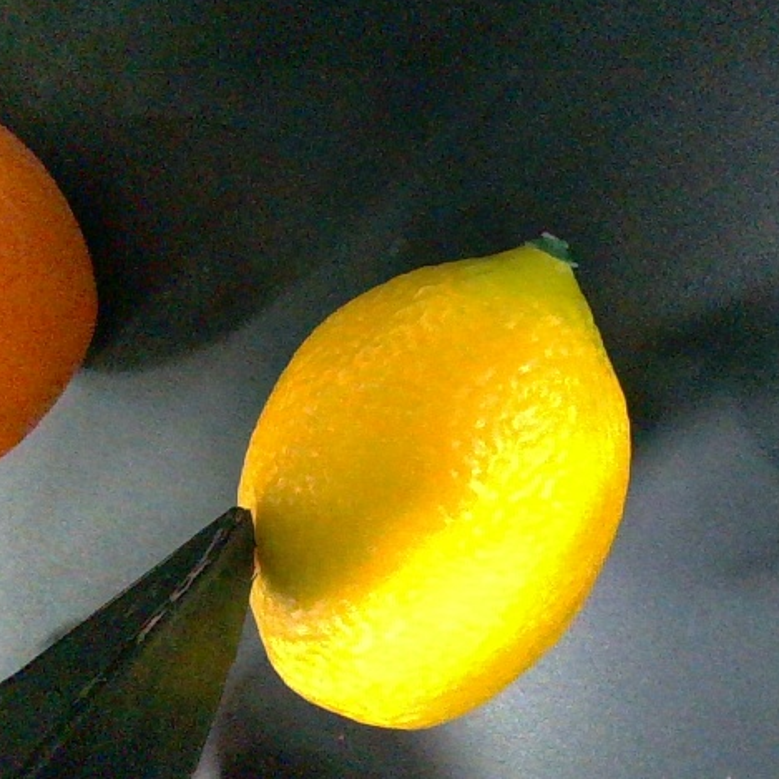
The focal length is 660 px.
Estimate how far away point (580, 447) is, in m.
0.091
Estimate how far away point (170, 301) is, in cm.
17.6
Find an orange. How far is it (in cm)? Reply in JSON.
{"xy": [0, 279], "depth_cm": 13.0}
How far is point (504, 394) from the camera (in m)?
0.087
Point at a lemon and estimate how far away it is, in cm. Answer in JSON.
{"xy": [440, 479], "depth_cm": 8.7}
